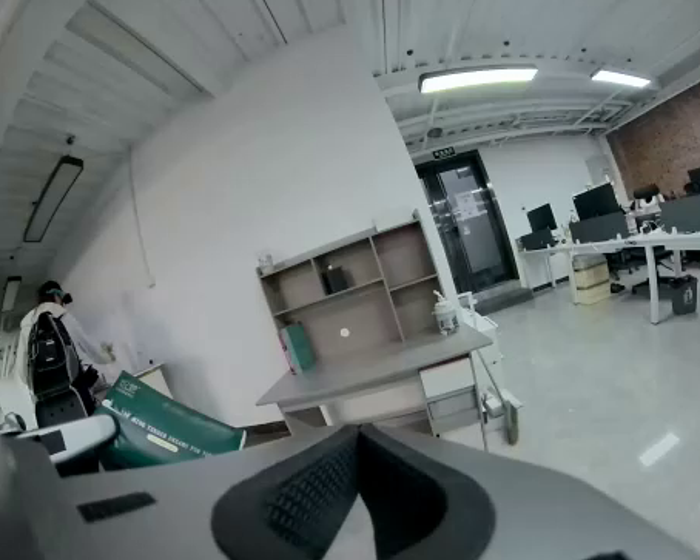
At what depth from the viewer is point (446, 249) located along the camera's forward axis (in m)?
3.720

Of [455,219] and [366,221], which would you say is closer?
[366,221]

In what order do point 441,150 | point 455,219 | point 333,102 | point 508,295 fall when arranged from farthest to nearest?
point 455,219, point 508,295, point 441,150, point 333,102

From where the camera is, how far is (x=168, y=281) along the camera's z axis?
1427 millimetres

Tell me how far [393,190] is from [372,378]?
36.78 inches

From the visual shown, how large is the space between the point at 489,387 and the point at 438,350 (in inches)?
36.31

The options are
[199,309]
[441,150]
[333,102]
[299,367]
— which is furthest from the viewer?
[441,150]

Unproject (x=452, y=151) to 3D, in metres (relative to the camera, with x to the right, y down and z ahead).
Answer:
(1.397, -1.819, 2.935)

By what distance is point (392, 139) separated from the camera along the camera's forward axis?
3.903 feet

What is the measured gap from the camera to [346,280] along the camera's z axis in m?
1.248

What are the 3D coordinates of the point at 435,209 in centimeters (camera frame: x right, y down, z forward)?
(141.8, -121.4, 374.2)

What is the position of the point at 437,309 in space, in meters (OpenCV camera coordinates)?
(0.385, 0.125, 0.981)

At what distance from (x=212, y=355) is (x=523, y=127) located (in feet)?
16.670

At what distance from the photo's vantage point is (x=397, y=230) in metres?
1.161

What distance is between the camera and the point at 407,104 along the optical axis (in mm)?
2282

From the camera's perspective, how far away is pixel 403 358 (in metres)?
0.890

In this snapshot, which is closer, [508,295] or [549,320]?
[549,320]

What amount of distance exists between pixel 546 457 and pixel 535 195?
424.1 centimetres

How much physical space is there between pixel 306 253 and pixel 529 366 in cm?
189.9

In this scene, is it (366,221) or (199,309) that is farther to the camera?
(199,309)

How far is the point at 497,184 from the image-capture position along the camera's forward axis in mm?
3506

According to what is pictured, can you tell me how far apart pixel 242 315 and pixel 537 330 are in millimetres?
2785

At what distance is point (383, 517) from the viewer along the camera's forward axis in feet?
0.223
